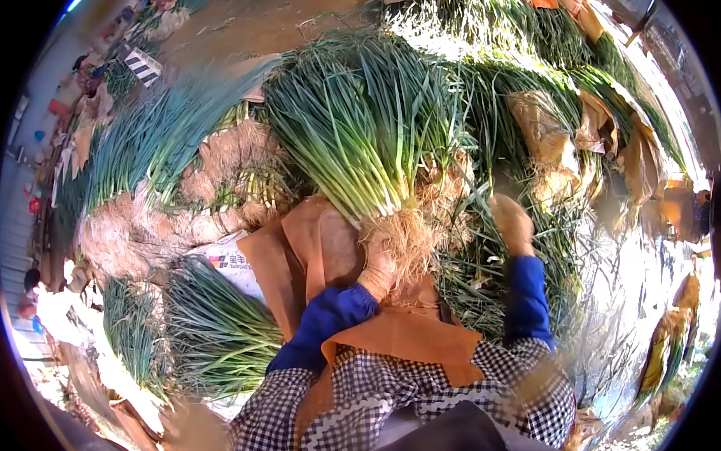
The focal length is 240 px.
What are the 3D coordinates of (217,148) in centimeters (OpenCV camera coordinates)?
(-43.9, -23.4, 60.7)

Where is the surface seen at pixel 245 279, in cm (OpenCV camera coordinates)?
(-42.8, 19.8, 79.7)

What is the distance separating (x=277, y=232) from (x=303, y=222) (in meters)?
0.109

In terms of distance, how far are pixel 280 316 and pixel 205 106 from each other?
70.8 centimetres

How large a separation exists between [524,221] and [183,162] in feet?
3.169

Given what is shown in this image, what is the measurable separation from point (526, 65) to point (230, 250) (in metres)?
1.627

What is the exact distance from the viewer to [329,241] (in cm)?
49.4

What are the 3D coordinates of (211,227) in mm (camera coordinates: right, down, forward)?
(-497, 7, 683)

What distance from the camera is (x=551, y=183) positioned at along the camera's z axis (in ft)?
2.344

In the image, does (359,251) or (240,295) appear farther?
(240,295)

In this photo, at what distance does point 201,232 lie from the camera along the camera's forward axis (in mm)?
686

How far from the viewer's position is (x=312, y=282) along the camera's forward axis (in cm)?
49.2

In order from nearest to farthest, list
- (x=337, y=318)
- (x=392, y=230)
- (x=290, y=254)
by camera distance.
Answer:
(x=337, y=318) < (x=392, y=230) < (x=290, y=254)

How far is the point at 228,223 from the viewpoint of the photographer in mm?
697

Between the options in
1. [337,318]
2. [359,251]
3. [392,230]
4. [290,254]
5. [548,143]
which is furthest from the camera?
[548,143]

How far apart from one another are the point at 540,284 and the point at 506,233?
0.134m

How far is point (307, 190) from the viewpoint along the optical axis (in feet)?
2.234

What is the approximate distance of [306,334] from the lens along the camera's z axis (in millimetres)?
405

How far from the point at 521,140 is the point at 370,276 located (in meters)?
0.840

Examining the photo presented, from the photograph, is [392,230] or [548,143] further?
[548,143]

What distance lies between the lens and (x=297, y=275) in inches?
21.17

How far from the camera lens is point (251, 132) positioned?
63.1cm
